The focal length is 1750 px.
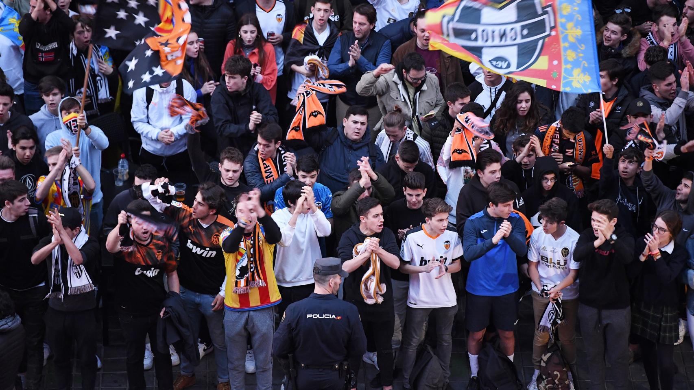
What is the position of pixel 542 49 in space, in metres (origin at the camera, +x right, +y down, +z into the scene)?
(1.82, -1.36, 16.22)

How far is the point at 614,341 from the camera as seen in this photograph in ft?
57.0

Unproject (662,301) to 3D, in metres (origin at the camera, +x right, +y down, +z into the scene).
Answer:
(3.11, 1.05, 17.20)

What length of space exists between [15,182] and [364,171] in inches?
136

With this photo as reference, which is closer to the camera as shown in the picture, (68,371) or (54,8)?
(68,371)

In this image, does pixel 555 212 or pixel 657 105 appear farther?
pixel 657 105

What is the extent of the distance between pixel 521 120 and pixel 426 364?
3.73 metres

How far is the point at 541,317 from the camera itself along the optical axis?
1794cm

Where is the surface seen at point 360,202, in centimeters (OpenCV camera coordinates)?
(13, 8, 1666)

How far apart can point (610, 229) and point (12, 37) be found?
8517mm

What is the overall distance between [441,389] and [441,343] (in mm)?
483

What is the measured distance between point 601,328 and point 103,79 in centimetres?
732

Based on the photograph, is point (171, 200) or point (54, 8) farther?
point (54, 8)

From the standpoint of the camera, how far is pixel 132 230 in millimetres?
16375

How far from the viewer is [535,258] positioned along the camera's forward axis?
17547mm

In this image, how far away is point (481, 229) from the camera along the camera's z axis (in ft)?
56.7

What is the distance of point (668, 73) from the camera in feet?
66.1

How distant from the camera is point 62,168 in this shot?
57.4 ft

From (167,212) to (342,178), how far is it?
9.35 ft

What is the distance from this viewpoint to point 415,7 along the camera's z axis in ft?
75.9

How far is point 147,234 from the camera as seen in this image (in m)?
16.4
